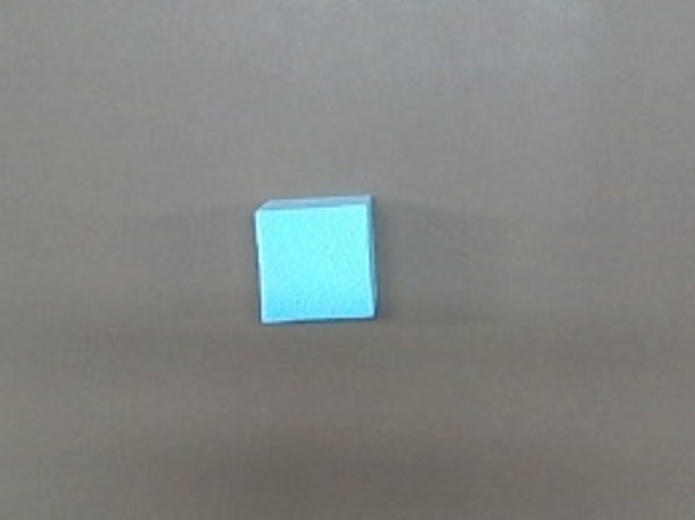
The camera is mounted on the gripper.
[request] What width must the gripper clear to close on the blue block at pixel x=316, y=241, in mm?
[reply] 59 mm
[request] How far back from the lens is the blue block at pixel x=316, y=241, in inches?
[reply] 22 in
